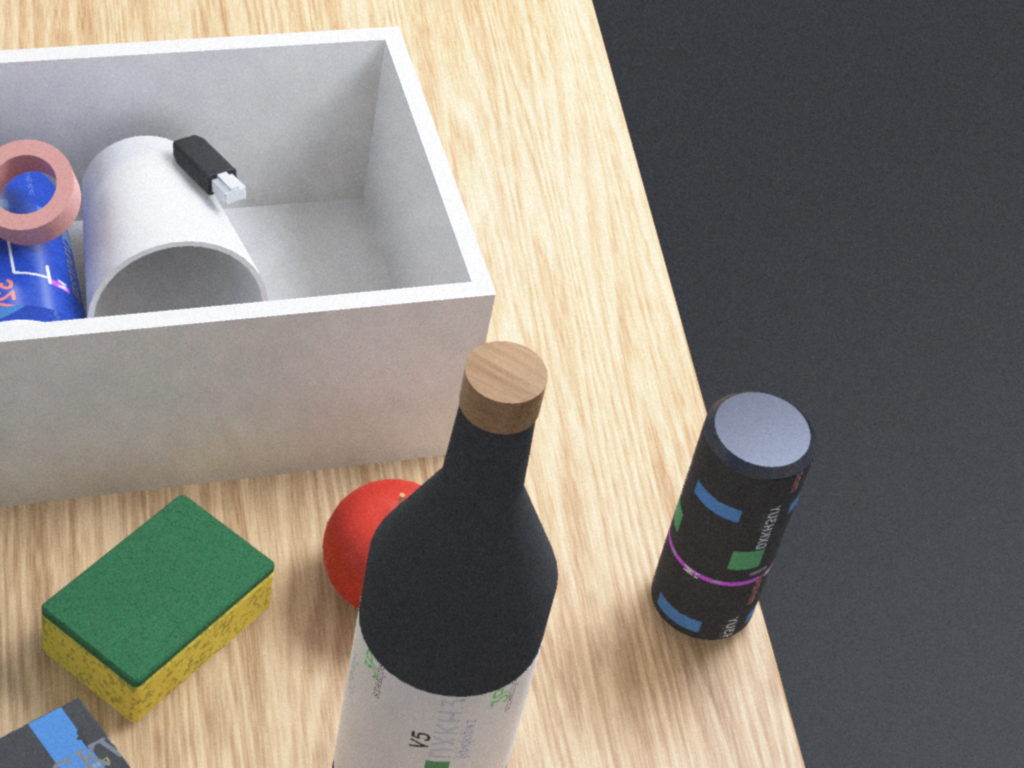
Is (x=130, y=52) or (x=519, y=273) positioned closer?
(x=130, y=52)

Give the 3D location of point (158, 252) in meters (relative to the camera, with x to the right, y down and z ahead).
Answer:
(-0.190, -0.071, 1.210)

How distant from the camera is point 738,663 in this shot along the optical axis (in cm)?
110.8

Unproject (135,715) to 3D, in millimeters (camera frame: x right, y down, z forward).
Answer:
(-172, 152, 1027)

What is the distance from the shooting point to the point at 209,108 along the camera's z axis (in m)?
1.202

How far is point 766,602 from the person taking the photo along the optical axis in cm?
224.6

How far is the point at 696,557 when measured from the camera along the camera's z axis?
1.070m

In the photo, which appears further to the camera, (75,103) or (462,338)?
(75,103)

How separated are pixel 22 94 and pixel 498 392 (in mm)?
466

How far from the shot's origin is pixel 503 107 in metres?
1.359

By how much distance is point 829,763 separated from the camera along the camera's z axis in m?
2.129

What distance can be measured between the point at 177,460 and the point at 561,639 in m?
0.210

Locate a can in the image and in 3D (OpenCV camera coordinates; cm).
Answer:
[732, 514], at (10.2, 6.0, 103.8)

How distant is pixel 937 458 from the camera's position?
2.412 m

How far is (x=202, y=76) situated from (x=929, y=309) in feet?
5.003

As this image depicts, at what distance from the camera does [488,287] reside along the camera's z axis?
3.563 feet

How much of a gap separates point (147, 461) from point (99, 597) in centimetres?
9.6

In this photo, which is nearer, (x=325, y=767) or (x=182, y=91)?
(x=325, y=767)
